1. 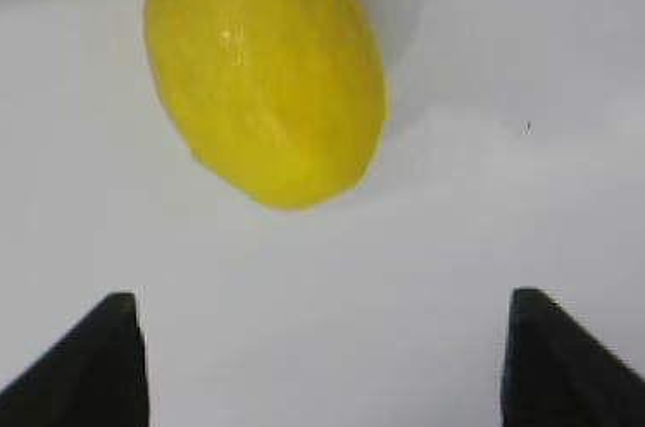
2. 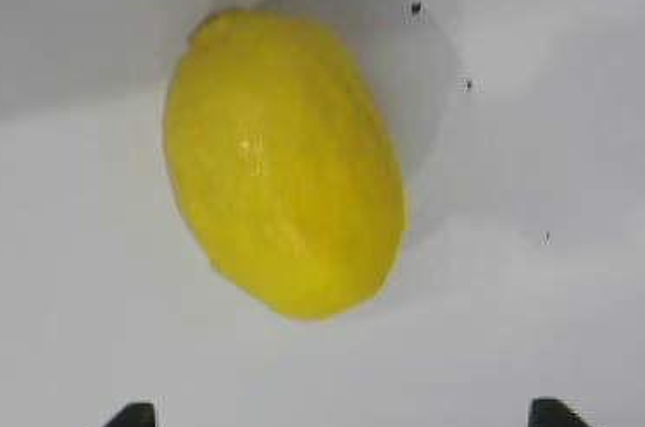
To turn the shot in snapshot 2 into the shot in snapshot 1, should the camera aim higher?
no

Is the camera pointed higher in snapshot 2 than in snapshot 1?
yes

